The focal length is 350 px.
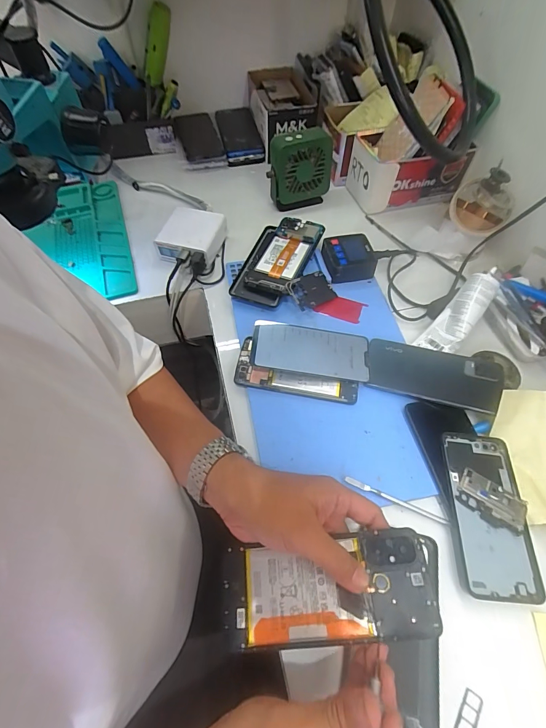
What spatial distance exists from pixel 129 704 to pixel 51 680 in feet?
0.38

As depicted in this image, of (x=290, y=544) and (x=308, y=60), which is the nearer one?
(x=290, y=544)

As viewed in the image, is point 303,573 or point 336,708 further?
point 303,573

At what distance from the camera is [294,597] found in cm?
27.5

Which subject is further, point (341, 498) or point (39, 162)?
point (39, 162)

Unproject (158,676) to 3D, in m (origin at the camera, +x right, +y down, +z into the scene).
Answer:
(-0.109, 0.295, 0.329)

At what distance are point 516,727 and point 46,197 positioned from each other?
690mm

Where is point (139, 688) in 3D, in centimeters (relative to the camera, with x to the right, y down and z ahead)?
(-11.5, 28.0, 29.9)

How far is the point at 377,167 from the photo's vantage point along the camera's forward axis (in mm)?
553

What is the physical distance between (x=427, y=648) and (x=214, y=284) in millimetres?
485

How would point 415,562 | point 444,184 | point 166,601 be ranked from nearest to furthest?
point 415,562 → point 166,601 → point 444,184

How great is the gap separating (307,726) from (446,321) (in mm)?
430

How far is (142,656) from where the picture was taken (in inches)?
11.56

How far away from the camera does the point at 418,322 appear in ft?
1.61

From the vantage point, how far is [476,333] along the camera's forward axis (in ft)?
1.60

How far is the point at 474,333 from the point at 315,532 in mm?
377

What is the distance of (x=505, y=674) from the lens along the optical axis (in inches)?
11.69

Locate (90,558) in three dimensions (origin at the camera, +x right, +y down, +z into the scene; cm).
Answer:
(-12.2, 13.0, 23.2)

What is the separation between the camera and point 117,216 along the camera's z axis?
60.8cm

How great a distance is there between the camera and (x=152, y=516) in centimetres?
29.6

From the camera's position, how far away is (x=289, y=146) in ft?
1.74

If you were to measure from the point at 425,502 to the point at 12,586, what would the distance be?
350 mm

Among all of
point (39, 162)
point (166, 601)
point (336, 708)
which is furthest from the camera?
point (39, 162)
